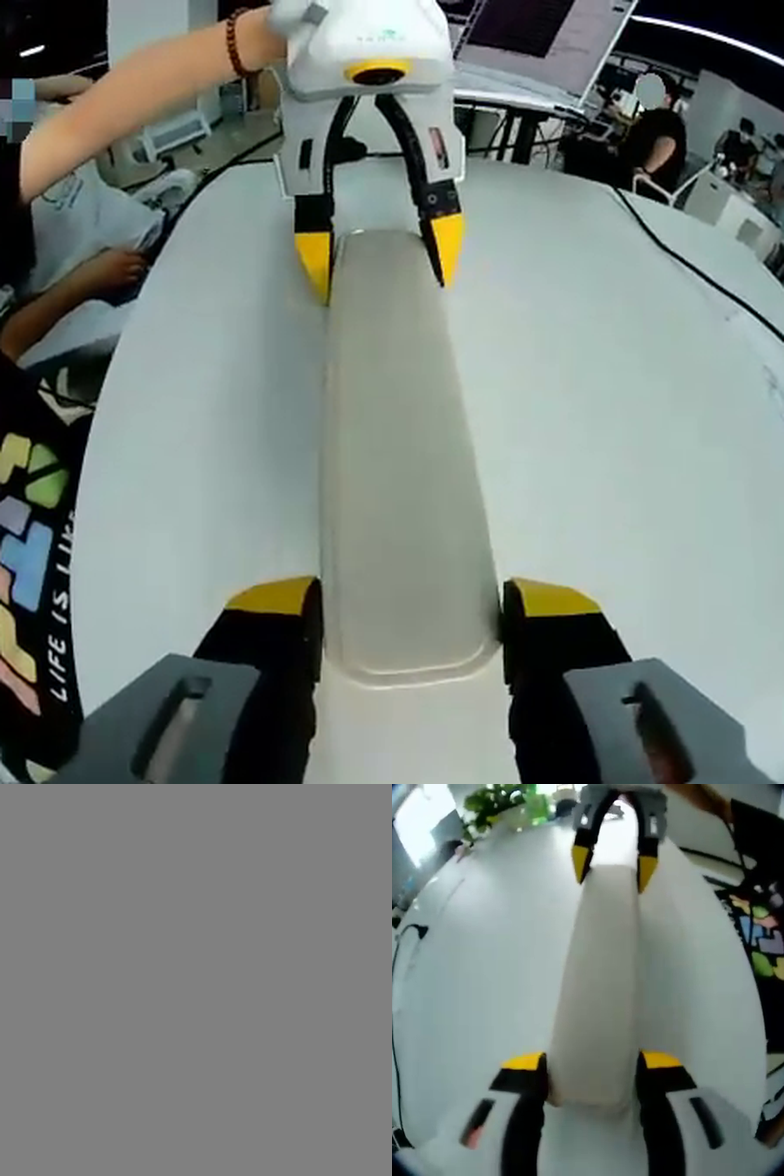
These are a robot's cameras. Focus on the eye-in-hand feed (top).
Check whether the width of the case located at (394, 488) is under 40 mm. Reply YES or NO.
NO
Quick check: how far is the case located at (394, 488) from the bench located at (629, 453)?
147 mm
